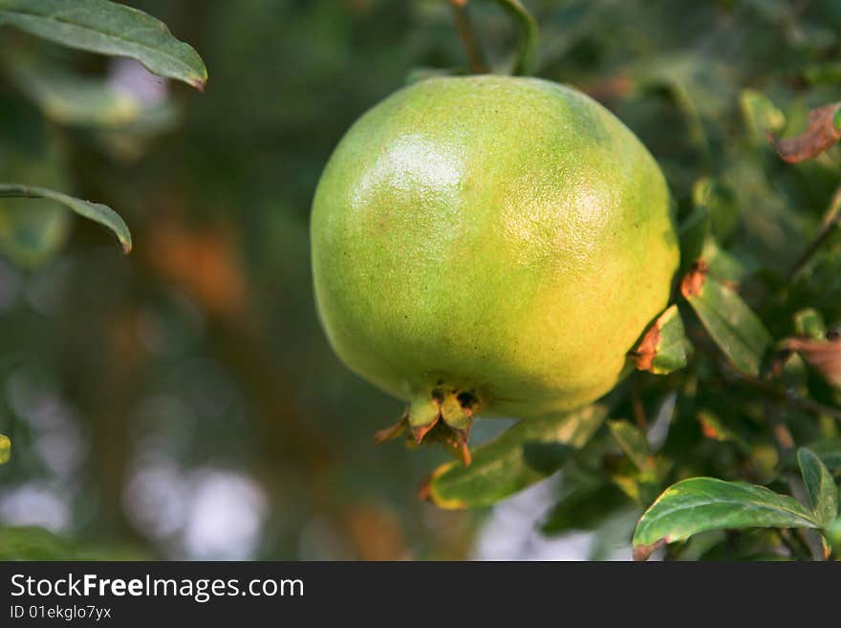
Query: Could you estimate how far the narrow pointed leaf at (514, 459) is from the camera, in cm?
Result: 35.8 cm
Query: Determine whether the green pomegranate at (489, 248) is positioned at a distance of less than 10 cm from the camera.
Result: No
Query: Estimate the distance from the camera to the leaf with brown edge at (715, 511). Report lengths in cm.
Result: 28.5 cm
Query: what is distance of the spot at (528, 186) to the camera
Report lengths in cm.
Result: 30.3 cm
